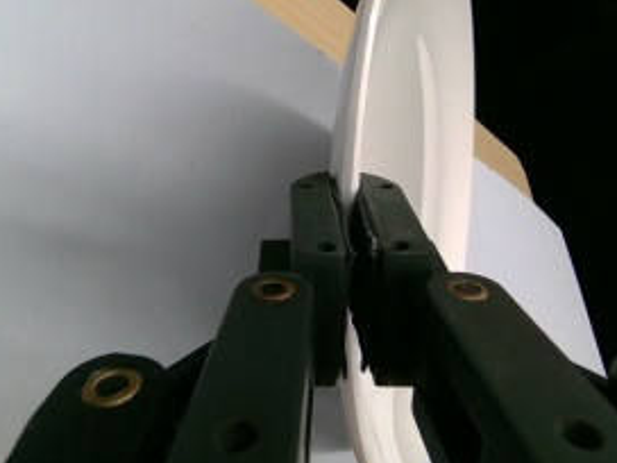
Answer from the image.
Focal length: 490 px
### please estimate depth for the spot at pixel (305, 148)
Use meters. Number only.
0.233

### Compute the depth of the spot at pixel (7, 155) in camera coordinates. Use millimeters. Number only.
132

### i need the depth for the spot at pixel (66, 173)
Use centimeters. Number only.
14.3

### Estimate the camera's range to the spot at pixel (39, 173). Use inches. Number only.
5.4

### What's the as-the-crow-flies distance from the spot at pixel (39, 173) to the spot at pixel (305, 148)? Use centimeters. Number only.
12.3

